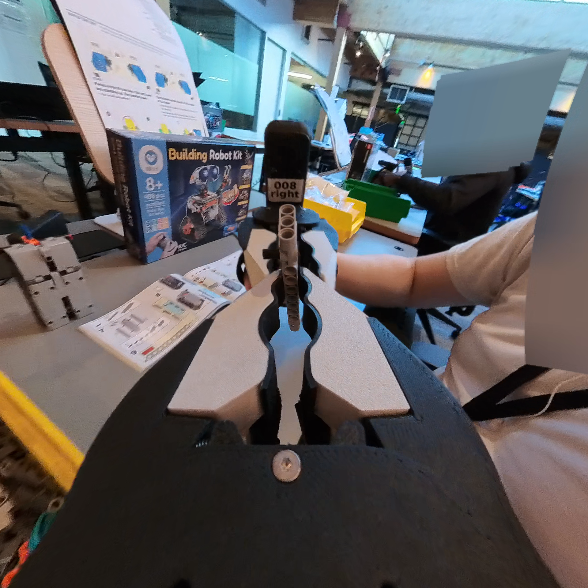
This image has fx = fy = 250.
Who's closer to the camera, point (481, 231) or point (114, 484)? point (114, 484)
Who's closer to the camera, point (309, 547) or point (490, 12)? point (309, 547)
Who's closer to the camera, point (38, 448) or point (238, 507)? point (238, 507)
Estimate depth: point (252, 202). Answer in inches. 38.8
